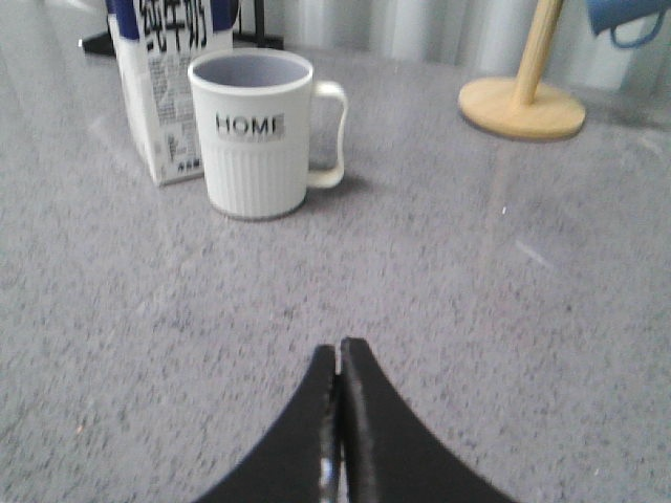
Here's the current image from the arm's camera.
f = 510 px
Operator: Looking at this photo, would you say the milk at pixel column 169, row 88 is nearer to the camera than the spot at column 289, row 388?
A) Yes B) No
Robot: B)
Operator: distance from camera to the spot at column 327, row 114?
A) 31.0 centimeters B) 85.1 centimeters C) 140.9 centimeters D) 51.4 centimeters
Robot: D)
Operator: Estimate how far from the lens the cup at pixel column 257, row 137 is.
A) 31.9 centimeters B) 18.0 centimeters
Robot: A)
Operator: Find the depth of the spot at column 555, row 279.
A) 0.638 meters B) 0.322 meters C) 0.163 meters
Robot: B)
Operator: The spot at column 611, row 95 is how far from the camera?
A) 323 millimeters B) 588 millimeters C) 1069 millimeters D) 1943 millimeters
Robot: B)
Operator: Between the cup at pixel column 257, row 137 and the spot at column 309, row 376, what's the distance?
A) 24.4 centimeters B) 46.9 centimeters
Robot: A)
